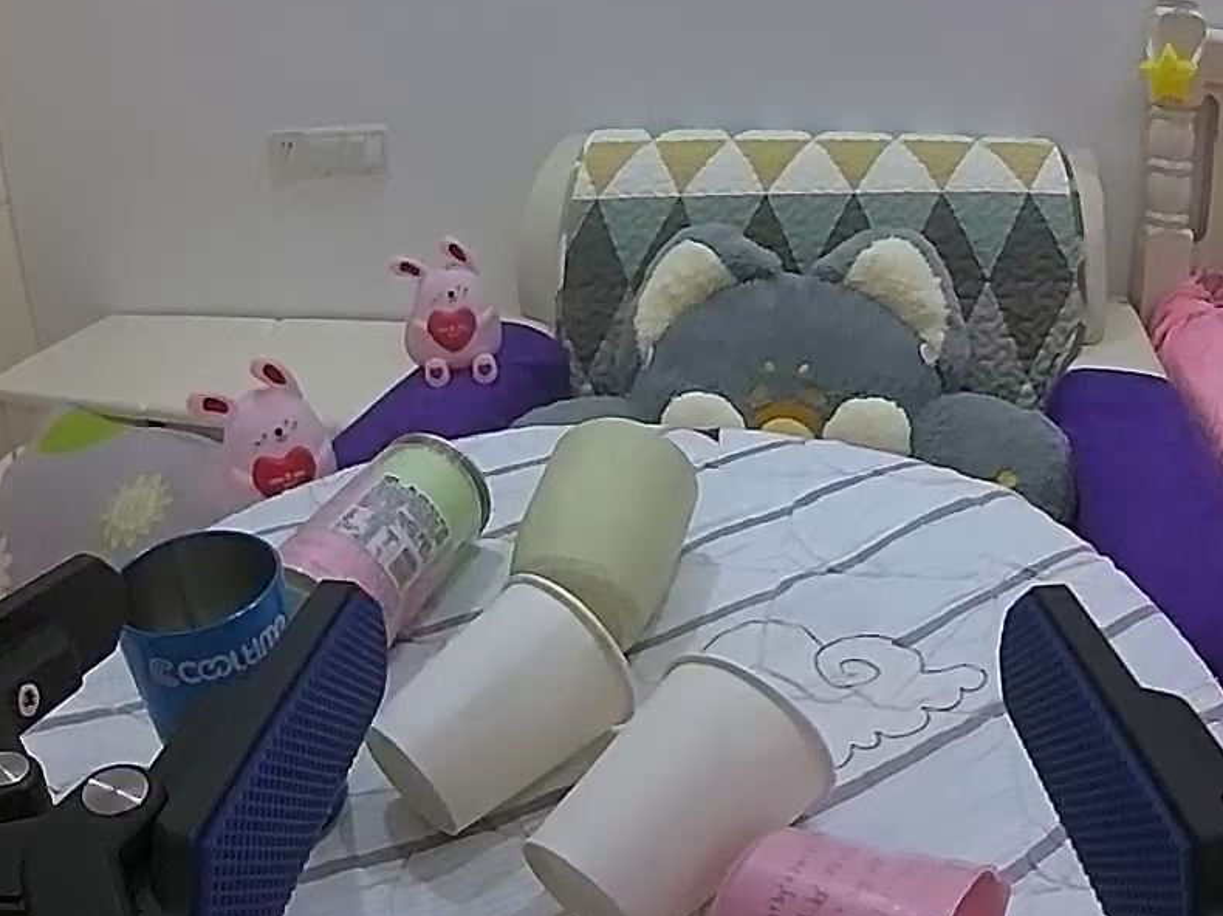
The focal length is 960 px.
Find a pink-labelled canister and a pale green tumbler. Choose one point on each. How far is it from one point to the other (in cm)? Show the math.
Pink-labelled canister: pixel (409, 514), depth ≈ 42.3 cm
Pale green tumbler: pixel (607, 520), depth ≈ 41.0 cm
Gap across the image ≈ 9.3 cm
Depth gap = 42.3 - 41.0 = 1.3 cm
Total distance = √(gap across the image² + depth gap²) = √(9.3² + 1.3²) = 9.4 cm
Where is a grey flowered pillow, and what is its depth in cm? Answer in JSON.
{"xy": [99, 486], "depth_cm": 111.5}
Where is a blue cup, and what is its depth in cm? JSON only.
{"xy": [177, 604], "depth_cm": 30.2}
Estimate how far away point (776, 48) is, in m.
1.27
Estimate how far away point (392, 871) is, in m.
0.29
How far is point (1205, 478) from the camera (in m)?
0.78
